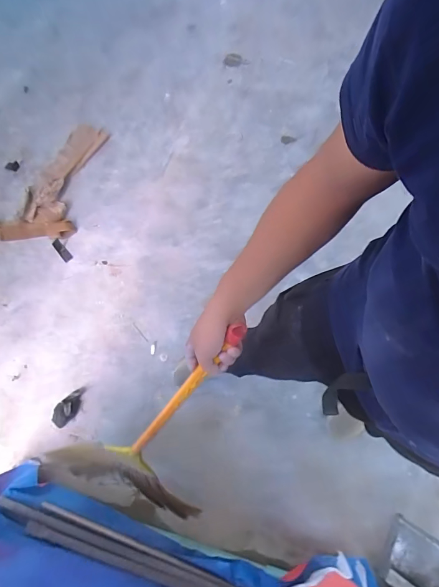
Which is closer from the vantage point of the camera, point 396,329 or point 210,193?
point 396,329

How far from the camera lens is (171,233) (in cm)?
151.5

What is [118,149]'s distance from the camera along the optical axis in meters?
1.59

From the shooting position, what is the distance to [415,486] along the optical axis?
1223mm

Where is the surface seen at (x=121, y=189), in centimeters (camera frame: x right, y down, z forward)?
(-43.2, -45.7, 157.1)

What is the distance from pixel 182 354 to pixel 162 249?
0.42m

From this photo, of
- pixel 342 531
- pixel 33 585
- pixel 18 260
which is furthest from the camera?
pixel 18 260

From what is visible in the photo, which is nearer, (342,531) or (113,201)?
(342,531)

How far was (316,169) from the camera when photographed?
423 millimetres

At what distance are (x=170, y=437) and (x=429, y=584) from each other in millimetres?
933

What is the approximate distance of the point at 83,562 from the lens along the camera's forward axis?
1008mm

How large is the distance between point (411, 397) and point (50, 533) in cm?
120.0

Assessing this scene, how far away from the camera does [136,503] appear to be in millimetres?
1215

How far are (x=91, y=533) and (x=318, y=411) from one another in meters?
0.84

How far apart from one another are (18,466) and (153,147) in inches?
54.21

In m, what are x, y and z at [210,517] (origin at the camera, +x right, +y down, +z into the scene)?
(-0.029, 0.744, 1.185)

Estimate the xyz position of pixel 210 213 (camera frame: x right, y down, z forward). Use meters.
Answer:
(-0.038, -0.347, 1.543)

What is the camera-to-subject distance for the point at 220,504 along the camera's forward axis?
1206mm

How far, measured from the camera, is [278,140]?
1.64 metres

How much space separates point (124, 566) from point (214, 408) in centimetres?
52.9

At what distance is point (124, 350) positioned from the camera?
4.593 feet

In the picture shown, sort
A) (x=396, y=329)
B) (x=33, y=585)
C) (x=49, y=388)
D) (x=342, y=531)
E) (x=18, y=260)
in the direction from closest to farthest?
(x=396, y=329), (x=33, y=585), (x=342, y=531), (x=49, y=388), (x=18, y=260)
